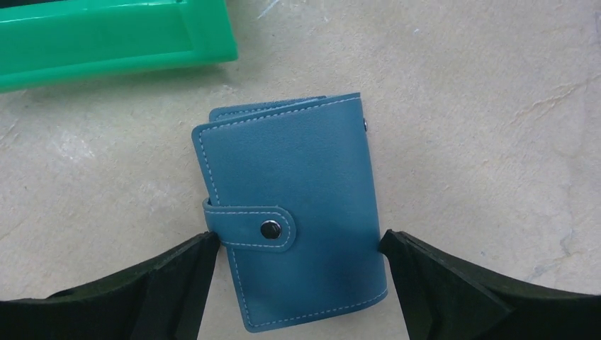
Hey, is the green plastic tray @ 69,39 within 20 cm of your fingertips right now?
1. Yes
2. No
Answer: 1
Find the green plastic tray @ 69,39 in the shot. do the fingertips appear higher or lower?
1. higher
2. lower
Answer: 2
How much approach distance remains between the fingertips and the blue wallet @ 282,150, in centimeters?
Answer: 1.7 cm
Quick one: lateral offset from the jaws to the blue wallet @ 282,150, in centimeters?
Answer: 0.8 cm to the left
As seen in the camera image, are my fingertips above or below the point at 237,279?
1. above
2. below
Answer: 1
